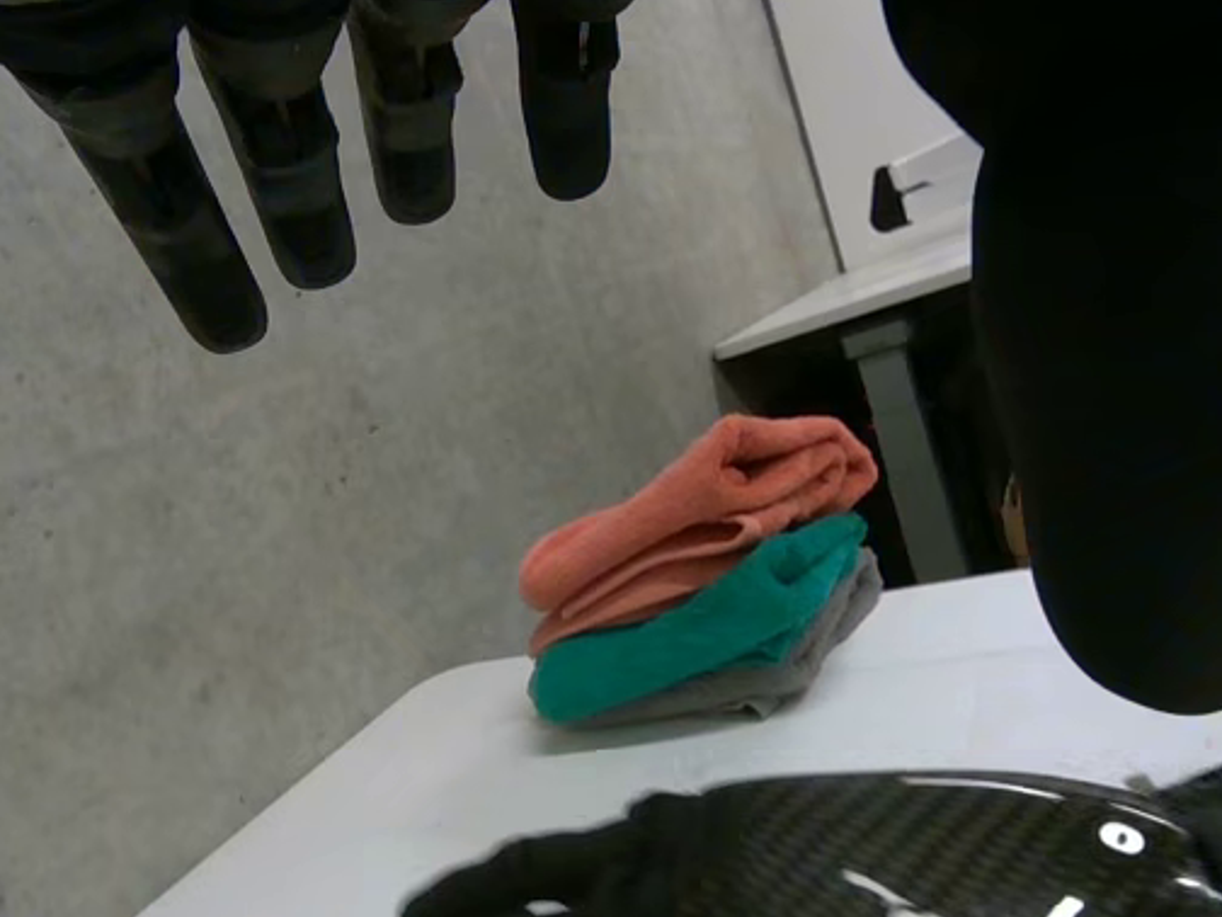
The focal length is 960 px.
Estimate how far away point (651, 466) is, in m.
1.450
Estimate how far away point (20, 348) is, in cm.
65.8
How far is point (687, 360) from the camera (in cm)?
163.7
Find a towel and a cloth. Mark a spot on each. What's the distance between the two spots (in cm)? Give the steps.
Towel: pixel (755, 690), depth ≈ 58.4 cm
Cloth: pixel (760, 476), depth ≈ 58.2 cm
Difference across the image ≈ 13.1 cm
Depth difference = 58.4 - 58.2 = 0.2 cm
Distance = √(difference across the image² + depth difference²) = √(13.1² + 0.2²) = 13.1 cm
